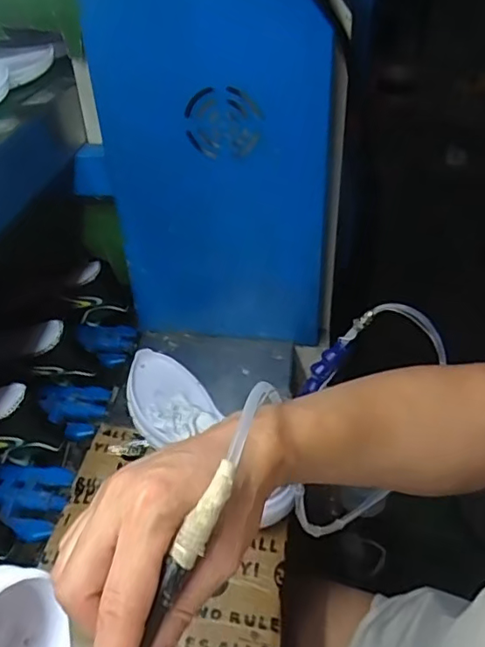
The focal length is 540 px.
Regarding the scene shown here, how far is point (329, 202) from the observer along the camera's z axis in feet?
2.677

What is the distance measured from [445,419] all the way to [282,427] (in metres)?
0.120

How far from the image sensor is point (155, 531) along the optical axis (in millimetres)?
257

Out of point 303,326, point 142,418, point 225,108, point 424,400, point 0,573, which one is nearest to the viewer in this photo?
point 0,573

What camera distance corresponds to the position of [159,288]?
0.816 m

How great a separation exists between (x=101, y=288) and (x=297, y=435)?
25.30 inches

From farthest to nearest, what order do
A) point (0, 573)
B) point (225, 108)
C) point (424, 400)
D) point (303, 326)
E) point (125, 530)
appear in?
point (303, 326) → point (225, 108) → point (424, 400) → point (0, 573) → point (125, 530)

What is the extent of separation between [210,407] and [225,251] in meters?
0.227

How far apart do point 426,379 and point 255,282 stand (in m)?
0.442

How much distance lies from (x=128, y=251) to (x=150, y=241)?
1.57 inches

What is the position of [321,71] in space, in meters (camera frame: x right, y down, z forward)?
(0.094, -0.298, 0.613)

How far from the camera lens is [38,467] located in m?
0.722

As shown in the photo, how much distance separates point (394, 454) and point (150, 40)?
21.36 inches

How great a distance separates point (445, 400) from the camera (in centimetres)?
37.9

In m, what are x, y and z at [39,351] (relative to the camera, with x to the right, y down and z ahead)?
(-0.294, 0.040, 0.765)

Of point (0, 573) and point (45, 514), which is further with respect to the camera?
point (45, 514)

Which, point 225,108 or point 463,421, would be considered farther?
point 225,108

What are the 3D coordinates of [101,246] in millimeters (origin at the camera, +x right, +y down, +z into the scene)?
(-227, -124, 840)

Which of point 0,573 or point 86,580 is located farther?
point 0,573

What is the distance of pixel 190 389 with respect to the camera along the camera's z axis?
73.2cm

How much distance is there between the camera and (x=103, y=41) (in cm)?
59.8

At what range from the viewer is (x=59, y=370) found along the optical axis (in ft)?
2.606

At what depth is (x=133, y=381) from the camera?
0.738 meters
